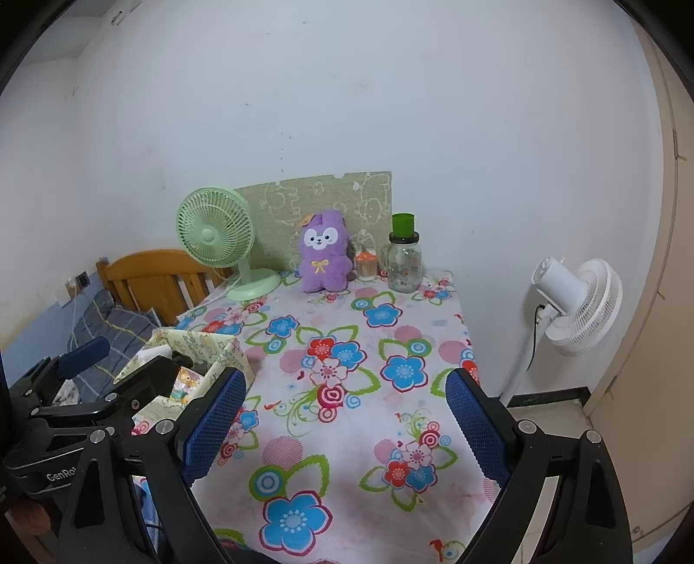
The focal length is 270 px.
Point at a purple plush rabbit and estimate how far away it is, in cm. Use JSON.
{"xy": [323, 254], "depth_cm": 66.9}
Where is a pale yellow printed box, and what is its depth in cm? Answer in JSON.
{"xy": [204, 349], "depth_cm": 42.2}
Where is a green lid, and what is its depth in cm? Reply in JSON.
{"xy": [403, 225], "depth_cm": 57.8}
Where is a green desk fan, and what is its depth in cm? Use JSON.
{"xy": [219, 241], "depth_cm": 57.9}
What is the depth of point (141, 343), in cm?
86.4
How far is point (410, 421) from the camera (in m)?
0.34
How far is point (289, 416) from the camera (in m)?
0.37
